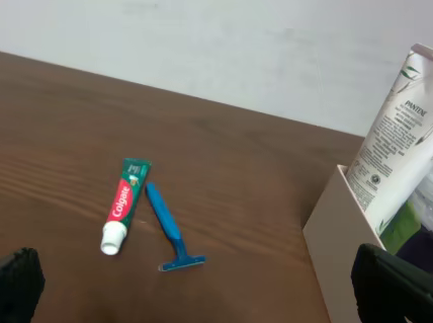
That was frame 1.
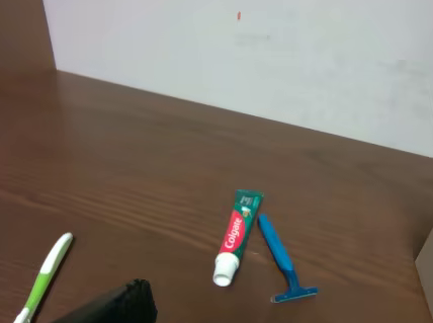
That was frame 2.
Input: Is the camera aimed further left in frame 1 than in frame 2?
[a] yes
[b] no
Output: b
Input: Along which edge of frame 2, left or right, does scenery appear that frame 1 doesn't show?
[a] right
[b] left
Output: b
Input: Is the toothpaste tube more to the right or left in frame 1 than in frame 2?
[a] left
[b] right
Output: a
